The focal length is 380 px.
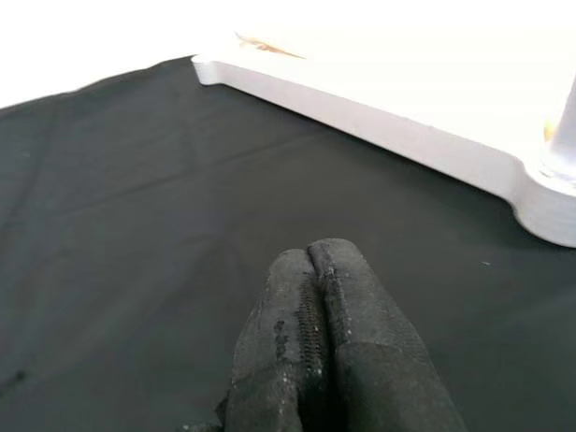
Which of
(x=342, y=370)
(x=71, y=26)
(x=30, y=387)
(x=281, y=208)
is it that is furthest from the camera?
(x=71, y=26)

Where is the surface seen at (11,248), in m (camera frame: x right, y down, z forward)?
(-0.219, 0.026, 0.299)

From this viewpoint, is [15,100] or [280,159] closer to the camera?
[280,159]

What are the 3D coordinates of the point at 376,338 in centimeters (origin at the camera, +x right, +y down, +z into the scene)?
(1.4, 2.0, 6.2)

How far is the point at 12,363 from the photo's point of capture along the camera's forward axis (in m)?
0.205

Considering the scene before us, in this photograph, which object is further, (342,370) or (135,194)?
(135,194)

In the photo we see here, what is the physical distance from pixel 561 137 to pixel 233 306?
18.1 centimetres

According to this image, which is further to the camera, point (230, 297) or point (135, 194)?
point (135, 194)

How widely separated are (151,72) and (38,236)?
37.5 centimetres

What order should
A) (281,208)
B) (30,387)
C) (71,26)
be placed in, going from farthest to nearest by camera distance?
(71,26), (281,208), (30,387)

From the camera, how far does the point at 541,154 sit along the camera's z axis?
7.49 inches

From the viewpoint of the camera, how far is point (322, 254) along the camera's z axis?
0.281ft

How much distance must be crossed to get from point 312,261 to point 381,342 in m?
0.028

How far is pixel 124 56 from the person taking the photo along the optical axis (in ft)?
2.055

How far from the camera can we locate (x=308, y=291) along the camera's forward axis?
7.3cm

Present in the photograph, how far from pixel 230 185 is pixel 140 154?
0.132 metres

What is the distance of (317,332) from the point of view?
0.065 metres

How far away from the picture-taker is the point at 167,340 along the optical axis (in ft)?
0.650

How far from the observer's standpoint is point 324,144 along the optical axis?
0.316 m

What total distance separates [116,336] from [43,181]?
24.7 centimetres

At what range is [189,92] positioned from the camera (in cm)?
49.5

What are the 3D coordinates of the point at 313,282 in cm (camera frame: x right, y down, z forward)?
(0.5, 1.3, 7.6)

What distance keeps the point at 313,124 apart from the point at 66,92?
1.541ft
